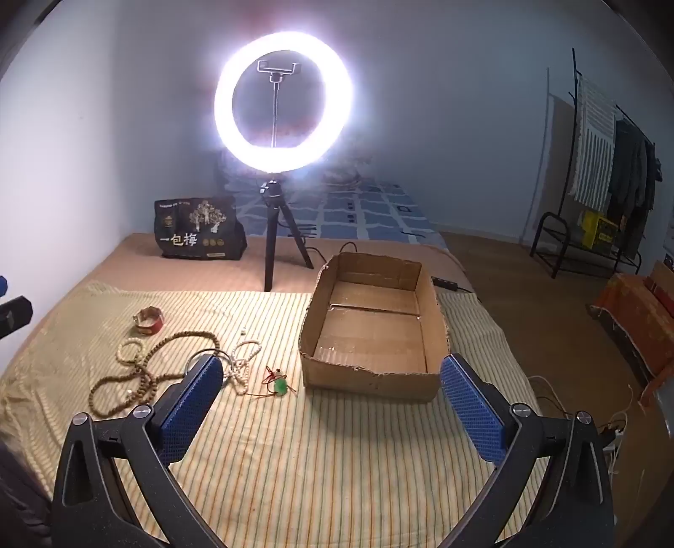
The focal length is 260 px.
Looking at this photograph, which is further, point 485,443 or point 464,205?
point 464,205

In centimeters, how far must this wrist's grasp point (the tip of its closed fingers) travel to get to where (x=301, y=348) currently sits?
16.3

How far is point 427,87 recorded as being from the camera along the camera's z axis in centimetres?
124.1

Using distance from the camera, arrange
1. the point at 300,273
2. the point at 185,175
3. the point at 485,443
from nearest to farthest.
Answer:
the point at 485,443
the point at 300,273
the point at 185,175

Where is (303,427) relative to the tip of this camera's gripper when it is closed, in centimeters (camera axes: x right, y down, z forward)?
(-3.2, 12.6, 12.3)

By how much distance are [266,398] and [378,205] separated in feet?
3.16

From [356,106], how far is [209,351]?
1.61m

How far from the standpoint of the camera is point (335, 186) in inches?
47.10

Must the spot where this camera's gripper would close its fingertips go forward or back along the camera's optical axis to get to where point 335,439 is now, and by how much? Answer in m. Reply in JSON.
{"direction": "forward", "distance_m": 0.113}

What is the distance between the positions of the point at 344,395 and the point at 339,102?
0.40 metres

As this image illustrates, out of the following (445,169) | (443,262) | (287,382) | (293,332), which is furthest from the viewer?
(445,169)

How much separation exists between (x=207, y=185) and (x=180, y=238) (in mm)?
732

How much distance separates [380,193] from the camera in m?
1.28

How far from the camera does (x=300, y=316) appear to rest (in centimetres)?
41.5

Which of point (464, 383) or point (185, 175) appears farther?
point (185, 175)

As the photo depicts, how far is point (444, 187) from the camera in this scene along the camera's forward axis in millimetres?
1592

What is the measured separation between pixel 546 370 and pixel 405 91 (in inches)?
66.07

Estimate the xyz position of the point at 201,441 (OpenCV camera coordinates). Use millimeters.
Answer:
(-144, 177, 219)

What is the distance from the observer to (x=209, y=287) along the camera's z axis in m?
0.48

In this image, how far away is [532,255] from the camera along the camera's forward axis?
1.50 meters

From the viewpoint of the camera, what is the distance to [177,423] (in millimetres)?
64

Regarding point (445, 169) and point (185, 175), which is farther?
point (445, 169)

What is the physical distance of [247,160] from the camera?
0.42 metres

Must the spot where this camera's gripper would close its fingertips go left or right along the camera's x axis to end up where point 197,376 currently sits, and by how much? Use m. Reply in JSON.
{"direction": "left", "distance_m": 0.052}

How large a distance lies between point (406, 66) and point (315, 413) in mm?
1829

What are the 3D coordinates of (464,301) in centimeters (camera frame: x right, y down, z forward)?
(26.0, 4.1, 46.3)

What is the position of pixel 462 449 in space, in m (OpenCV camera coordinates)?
(0.149, 0.192, 0.221)
